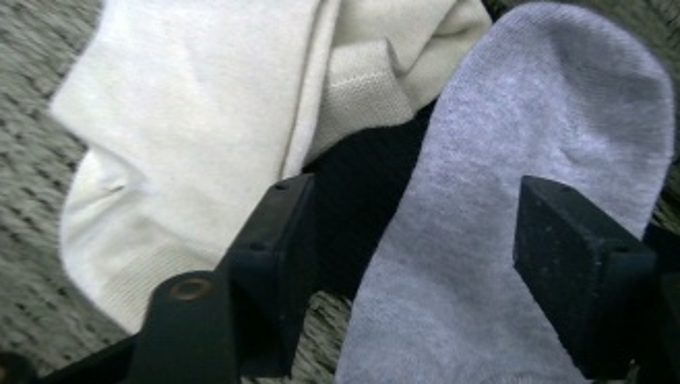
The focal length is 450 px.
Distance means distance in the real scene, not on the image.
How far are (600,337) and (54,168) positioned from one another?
18.0cm

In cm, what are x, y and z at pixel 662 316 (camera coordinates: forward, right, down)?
(6.1, 4.7, 1.8)

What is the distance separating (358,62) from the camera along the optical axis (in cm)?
11.1

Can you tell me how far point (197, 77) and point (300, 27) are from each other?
3.4cm

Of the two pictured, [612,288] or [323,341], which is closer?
[612,288]

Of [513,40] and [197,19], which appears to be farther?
[197,19]

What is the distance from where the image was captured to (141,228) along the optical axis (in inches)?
5.37

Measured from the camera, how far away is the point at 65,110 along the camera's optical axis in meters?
0.14

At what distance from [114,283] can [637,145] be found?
0.15 metres

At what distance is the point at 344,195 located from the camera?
0.416ft

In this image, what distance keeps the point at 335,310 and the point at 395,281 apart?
0.144 ft

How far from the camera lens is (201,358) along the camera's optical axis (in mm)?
56

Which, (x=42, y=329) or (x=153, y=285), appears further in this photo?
(x=42, y=329)

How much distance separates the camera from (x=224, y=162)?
12.3 cm

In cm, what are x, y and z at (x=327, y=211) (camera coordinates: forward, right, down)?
(12.9, -0.3, 0.6)

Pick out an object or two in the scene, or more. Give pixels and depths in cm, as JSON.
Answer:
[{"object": "dark sock", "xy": [368, 186], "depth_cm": 12.5}]

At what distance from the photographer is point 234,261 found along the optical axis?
7.3 centimetres

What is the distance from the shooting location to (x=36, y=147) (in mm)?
171
